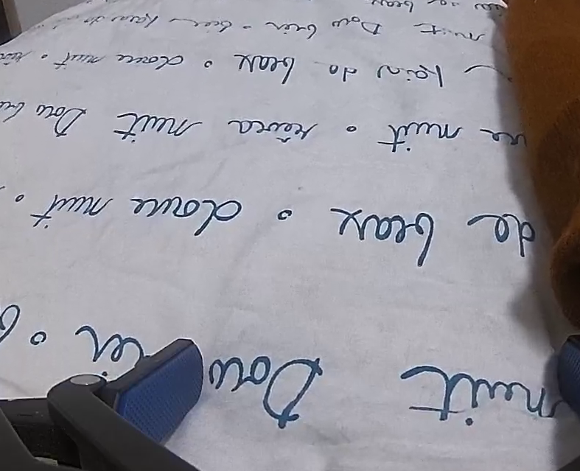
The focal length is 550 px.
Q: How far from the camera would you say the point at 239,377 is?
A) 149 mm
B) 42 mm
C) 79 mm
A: A
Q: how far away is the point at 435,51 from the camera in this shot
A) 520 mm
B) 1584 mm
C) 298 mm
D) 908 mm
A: C
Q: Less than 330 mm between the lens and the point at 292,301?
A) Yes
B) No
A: A
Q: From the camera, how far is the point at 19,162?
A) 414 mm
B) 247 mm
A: B
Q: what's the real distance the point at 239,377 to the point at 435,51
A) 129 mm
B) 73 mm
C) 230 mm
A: C
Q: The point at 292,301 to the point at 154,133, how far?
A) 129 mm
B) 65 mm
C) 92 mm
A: A
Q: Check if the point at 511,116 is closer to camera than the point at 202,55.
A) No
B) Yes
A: B
